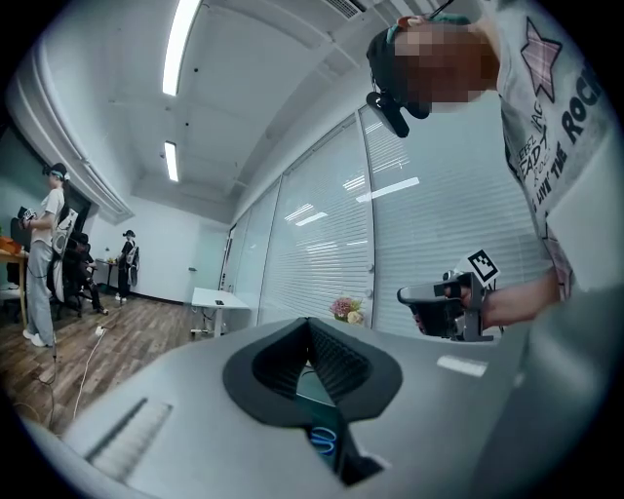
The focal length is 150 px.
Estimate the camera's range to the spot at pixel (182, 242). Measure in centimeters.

324.6cm.

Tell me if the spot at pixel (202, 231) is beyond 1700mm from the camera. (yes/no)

Yes.

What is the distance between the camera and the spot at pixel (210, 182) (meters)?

3.521m.

